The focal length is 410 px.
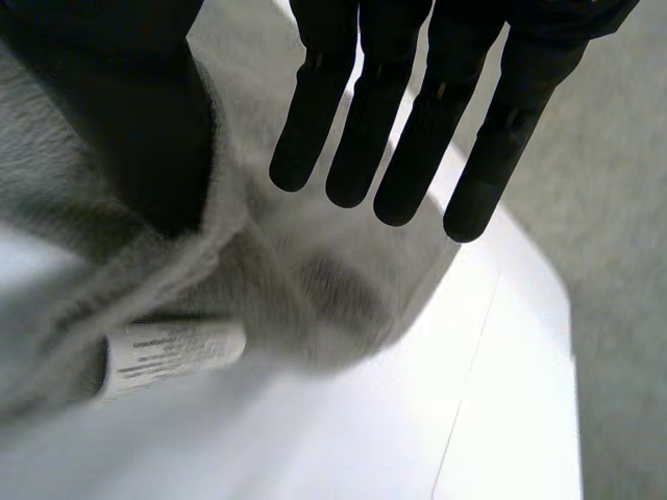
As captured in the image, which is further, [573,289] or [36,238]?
[573,289]

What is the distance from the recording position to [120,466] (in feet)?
0.416

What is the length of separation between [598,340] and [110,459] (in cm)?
65.2

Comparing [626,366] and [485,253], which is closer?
[485,253]

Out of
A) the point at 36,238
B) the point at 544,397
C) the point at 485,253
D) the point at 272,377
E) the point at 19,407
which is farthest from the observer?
the point at 485,253

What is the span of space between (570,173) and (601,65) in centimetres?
12.8

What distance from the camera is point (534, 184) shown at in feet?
1.806

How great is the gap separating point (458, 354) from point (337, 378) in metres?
0.117

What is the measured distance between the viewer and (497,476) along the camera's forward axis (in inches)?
9.45

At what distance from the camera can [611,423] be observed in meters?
0.625

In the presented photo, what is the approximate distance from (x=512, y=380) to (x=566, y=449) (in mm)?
67

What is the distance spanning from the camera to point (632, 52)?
0.453 meters

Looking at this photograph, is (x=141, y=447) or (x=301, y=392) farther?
(x=301, y=392)

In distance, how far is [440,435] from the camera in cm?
22.7

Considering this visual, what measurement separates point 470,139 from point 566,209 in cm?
15.8

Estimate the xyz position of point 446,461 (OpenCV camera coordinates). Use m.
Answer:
(0.063, 0.116, 0.219)

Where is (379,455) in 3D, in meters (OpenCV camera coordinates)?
(0.024, 0.099, 0.194)

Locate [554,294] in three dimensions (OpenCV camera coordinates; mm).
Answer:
(285, 60, 517)

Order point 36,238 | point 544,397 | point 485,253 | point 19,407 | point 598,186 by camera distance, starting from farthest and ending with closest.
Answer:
1. point 598,186
2. point 485,253
3. point 544,397
4. point 36,238
5. point 19,407

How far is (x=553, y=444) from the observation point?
0.303 m

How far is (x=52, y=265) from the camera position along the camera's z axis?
14.2 centimetres

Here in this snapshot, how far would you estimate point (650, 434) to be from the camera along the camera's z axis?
60.4cm

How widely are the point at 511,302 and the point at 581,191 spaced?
9.26 inches
